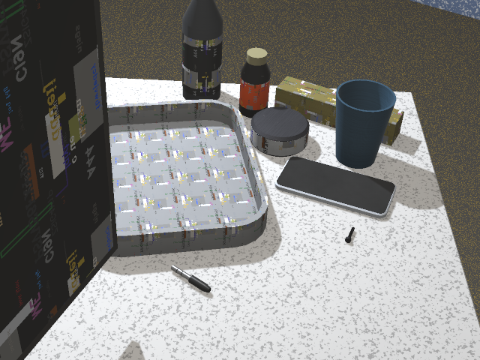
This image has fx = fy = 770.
[request] The phone at (336, 187) is how far from the camera, in inches? Digits only.
[reply] 40.8
[request] What's the depth to the plug at (192, 280), in inches? Digits only.
[reply] 35.0
[request] I want to know how far the bottle at (254, 83) is from the camera. In inches, please. Digits only.
[reply] 44.5
[request] How much distance lies between the tray at (184, 178) and the bottle at (254, 83), point to point, in inches? Digits only.
[reply] 7.5
